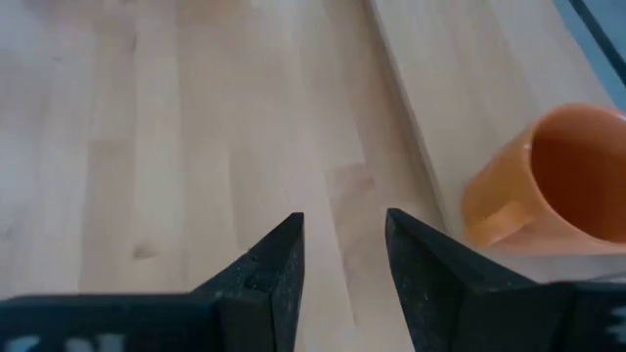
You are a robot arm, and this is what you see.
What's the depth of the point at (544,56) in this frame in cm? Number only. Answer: 32.7
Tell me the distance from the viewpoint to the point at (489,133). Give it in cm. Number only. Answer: 29.2
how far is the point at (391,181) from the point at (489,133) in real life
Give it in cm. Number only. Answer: 10.0
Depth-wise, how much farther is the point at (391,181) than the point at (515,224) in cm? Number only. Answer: 14.5
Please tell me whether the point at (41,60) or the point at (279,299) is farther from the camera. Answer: point at (41,60)
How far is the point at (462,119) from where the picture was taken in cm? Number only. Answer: 29.7
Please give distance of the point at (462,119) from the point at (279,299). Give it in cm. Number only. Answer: 28.8
